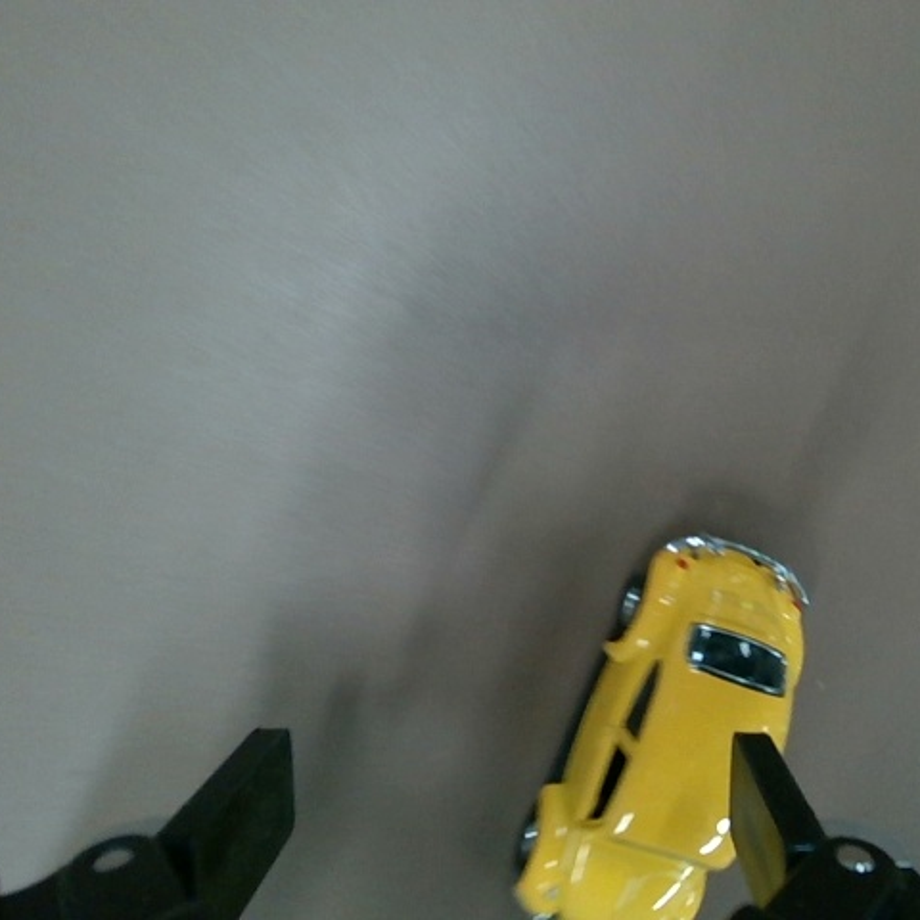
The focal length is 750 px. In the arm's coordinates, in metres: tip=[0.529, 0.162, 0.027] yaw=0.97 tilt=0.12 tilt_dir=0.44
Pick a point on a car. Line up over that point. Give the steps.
Car: at (625, 828)
Going straight down, the gripper lands at: (509, 684)
Error right in the image ≈ 0.023 m
Error up in the image ≈ -0.016 m
Image right, in the arm's axes = (cos(yaw), sin(yaw)) = (cos(0.97), sin(0.97)) = (0.565, 0.825)
Image up, in the arm's axes = (-sin(yaw), cos(yaw)) = (-0.825, 0.565)
Move = error right * image right + error up * image up = 0.023 * (0.565, 0.825) + (-0.016) * (-0.825, 0.565) = (0.026, 0.010) m
Target = tip + move = (0.529, 0.162) + (0.026, 0.010) = (0.555, 0.172) m
Distance to move = sqrt(0.026^2 + 0.010^2) = 0.028 m
Lined up already (within 0.02 m)? 0.028 >= 0.02, so no
